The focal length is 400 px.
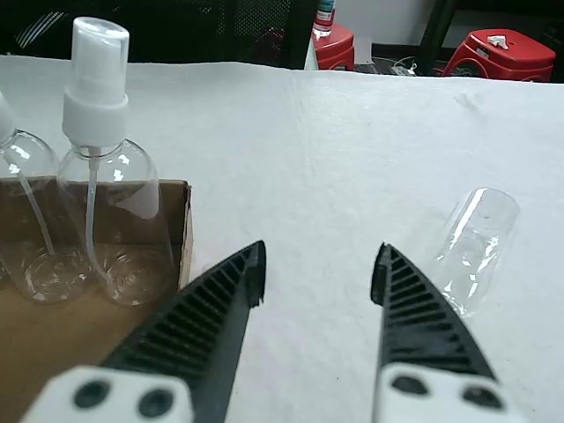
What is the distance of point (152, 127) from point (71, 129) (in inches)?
8.29

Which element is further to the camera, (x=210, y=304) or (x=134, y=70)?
(x=134, y=70)

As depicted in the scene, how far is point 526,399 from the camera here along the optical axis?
21.1cm

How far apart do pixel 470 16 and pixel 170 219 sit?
1476 mm

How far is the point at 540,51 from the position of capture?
1033mm

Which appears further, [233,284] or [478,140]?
[478,140]

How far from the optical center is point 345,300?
0.243 meters

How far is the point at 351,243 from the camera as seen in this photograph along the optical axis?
0.904 feet

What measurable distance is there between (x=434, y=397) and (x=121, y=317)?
0.192 metres

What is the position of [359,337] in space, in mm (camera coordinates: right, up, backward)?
(40, -72, -226)

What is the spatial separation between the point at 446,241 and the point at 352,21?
131.3 cm

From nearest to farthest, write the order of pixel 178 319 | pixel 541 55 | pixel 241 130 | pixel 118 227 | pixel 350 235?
pixel 178 319 → pixel 118 227 → pixel 350 235 → pixel 241 130 → pixel 541 55

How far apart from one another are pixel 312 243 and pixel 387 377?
7.88 inches

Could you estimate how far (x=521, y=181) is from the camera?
0.345m

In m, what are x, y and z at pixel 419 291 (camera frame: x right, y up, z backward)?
(0.034, -0.021, -0.104)

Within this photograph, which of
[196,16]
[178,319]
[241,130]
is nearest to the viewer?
[178,319]

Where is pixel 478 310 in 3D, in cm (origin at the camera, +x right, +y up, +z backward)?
(11.7, -6.1, -24.7)

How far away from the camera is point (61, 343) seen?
203 millimetres

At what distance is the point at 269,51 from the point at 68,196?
408 mm

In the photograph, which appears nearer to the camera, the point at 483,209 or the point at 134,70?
the point at 483,209

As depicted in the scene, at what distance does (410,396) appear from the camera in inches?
2.65

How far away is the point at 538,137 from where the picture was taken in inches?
15.54

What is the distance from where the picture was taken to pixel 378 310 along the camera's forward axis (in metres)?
0.240
